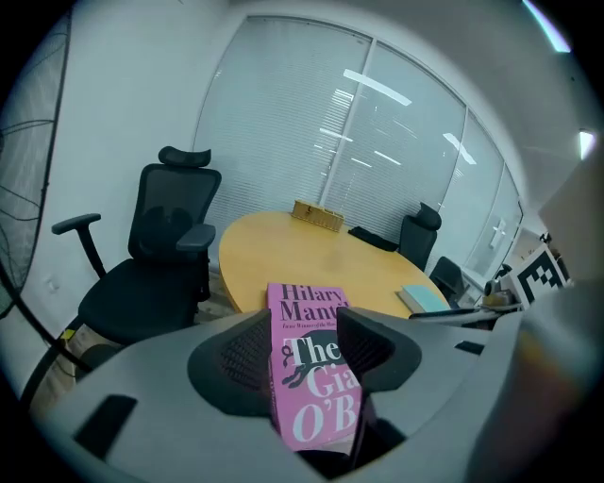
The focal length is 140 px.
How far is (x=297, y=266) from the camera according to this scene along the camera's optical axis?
1.238ft

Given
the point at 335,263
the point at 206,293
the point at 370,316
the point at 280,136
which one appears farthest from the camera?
the point at 280,136

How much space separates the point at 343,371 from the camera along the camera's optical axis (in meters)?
0.138

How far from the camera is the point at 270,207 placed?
3.301 feet

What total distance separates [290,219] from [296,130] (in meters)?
0.610

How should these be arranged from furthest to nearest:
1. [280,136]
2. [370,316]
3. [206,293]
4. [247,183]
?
[247,183], [280,136], [206,293], [370,316]

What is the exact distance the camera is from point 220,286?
3.539 ft

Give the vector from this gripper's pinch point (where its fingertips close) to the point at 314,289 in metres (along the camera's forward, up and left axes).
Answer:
(0.161, -0.041, -0.016)

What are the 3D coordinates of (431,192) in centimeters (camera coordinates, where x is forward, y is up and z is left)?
(94.7, 41.7, -111.3)

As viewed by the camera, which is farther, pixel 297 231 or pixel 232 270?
pixel 297 231

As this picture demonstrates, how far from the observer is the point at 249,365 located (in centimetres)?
6.0

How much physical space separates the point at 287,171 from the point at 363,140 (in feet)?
1.889

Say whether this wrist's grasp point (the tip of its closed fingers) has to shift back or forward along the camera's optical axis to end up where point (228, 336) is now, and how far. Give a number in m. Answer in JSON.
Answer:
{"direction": "back", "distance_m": 0.057}

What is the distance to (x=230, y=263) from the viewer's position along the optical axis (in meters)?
0.306

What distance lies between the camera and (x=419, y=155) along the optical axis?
2.715 ft

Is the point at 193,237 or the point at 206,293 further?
the point at 206,293

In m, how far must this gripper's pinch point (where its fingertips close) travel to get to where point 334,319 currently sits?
0.136

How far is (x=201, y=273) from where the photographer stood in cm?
48.9

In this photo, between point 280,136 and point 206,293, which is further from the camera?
point 280,136

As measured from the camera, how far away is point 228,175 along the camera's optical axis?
2.961 feet

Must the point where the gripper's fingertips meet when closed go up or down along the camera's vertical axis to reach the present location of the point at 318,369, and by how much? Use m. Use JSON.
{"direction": "down", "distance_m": 0.100}

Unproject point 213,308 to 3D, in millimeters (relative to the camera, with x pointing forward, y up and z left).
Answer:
(870, -488, 636)

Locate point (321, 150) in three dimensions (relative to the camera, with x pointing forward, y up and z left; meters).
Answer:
(0.854, 0.606, -0.125)

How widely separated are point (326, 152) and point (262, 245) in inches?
31.50

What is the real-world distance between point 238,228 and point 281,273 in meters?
0.255

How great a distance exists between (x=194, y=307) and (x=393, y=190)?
4.552ft

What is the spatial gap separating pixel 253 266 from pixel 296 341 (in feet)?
0.667
